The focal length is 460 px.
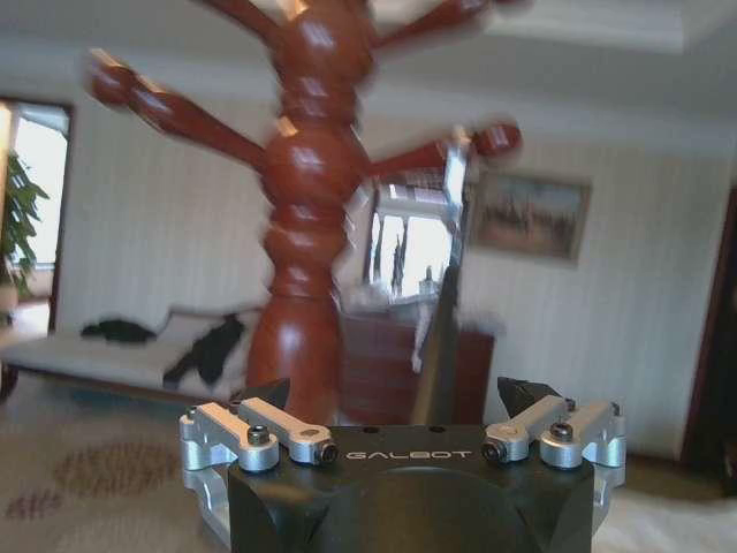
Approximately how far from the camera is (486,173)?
3265 mm

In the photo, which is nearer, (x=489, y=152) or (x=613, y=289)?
(x=489, y=152)

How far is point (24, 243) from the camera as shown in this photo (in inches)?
149.13

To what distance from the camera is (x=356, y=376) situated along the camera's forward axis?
9.713ft

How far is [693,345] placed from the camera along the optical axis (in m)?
3.278

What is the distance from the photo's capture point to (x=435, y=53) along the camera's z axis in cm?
268.3

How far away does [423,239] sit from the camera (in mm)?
3332

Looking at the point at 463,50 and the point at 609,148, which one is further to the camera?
the point at 609,148

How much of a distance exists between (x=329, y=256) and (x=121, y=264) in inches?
145.62

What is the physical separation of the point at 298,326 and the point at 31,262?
446.8cm

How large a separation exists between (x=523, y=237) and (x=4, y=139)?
428.1cm

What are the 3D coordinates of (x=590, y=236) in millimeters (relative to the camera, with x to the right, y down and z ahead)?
(1595, -327, 3283)

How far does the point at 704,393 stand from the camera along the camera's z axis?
3179 millimetres

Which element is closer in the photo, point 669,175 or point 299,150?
point 299,150

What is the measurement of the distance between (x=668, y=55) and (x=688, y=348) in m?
2.054

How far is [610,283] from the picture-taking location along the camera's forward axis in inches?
129.72

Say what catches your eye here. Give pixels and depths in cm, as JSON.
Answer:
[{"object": "reddish wooden pole", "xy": [302, 230], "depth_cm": 34.5}]

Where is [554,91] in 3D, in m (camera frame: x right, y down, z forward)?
(1.217, -1.258, 2.986)
